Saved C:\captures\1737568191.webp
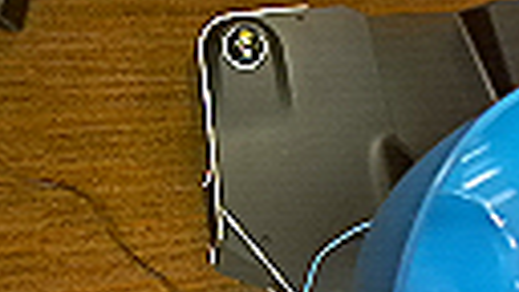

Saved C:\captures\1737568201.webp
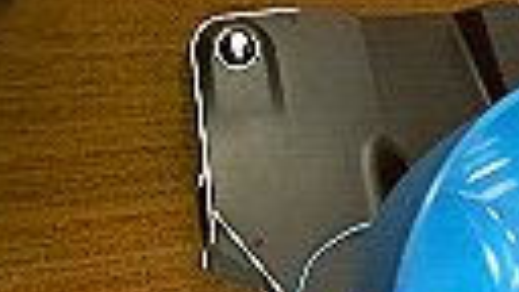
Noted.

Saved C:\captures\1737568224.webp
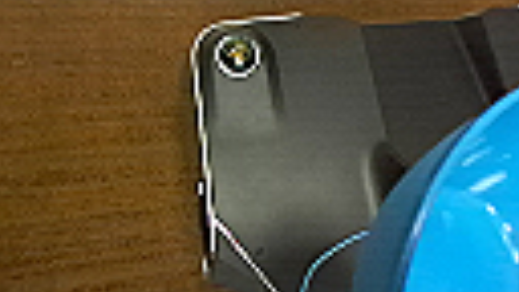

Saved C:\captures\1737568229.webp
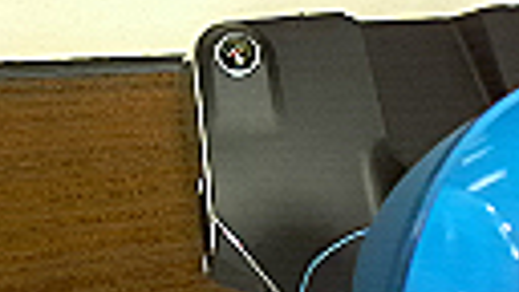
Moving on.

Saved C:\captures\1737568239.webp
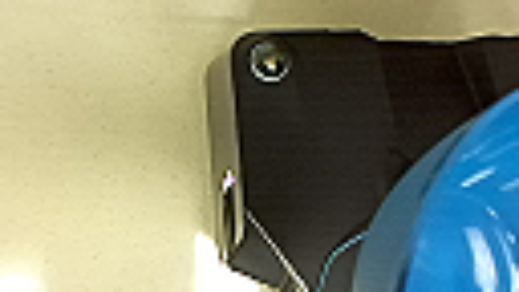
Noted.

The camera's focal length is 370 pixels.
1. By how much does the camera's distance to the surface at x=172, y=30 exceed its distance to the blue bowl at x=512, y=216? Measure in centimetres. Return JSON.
{"answer_cm": 64.0}
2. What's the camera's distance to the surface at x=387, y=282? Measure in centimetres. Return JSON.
{"answer_cm": 11.8}
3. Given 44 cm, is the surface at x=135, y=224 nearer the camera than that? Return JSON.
{"answer": false}
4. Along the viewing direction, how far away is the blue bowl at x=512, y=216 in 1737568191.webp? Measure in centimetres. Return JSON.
{"answer_cm": 16.9}
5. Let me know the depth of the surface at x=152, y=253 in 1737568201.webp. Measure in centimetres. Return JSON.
{"answer_cm": 54.4}
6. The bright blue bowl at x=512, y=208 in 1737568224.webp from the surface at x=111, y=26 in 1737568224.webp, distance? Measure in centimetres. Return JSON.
{"answer_cm": 65.3}
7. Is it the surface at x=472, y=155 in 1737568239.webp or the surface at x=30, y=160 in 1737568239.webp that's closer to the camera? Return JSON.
{"answer": "surface at x=472, y=155 in 1737568239.webp"}
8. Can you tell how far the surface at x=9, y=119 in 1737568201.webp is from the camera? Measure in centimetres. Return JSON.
{"answer_cm": 68.3}
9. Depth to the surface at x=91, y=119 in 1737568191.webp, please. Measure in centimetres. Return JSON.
{"answer_cm": 63.2}
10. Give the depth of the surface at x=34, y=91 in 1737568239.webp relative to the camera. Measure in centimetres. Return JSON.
{"answer_cm": 75.2}
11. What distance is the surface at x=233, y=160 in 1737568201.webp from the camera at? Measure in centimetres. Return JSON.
{"answer_cm": 43.0}
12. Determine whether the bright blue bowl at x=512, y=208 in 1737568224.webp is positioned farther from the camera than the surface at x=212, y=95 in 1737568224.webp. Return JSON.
{"answer": false}
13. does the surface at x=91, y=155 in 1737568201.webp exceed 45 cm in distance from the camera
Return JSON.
{"answer": true}
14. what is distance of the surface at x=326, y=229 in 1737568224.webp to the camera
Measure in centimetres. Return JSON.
{"answer_cm": 41.5}
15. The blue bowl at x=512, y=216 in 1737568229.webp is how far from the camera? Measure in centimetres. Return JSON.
{"answer_cm": 16.7}
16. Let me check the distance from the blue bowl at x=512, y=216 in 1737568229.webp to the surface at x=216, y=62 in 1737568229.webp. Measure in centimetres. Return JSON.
{"answer_cm": 36.0}
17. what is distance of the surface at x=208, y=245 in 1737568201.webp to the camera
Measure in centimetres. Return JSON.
{"answer_cm": 42.4}
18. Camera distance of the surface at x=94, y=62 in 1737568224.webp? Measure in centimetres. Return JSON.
{"answer_cm": 65.1}
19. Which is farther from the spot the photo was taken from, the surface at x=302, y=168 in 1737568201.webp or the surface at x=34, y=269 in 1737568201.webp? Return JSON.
{"answer": "surface at x=34, y=269 in 1737568201.webp"}
